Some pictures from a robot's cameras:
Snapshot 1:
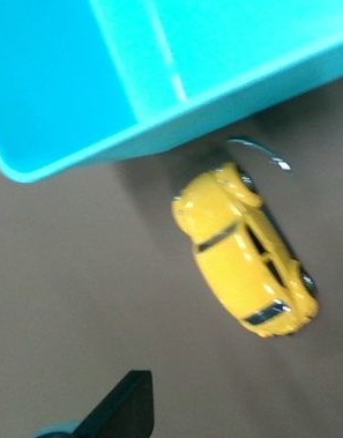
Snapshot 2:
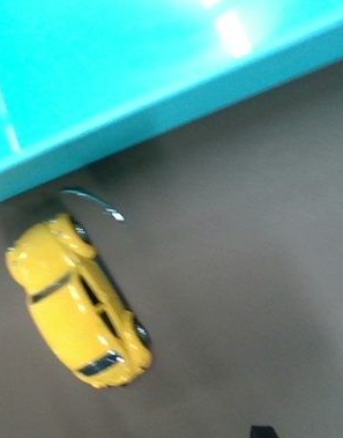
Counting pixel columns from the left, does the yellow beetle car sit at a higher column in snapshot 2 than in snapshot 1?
no

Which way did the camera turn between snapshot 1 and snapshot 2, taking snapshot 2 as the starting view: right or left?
left

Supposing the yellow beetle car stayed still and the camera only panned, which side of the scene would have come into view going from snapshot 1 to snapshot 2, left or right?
right

